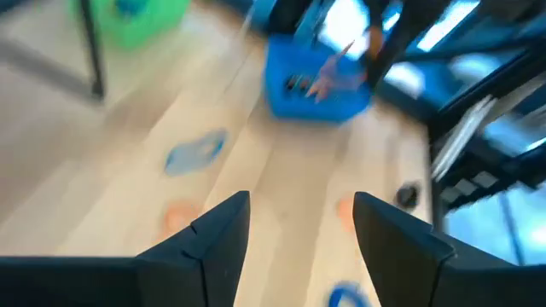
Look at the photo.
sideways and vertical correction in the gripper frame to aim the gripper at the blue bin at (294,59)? The in-plane displacement from the gripper axis to the blue bin at (294,59) amounts to 19mm to the right and 51mm up.
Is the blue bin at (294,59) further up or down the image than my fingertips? In the image, the blue bin at (294,59) appears further up.
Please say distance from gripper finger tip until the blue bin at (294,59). The straight-line distance between the gripper tips and the blue bin at (294,59) is 374mm.
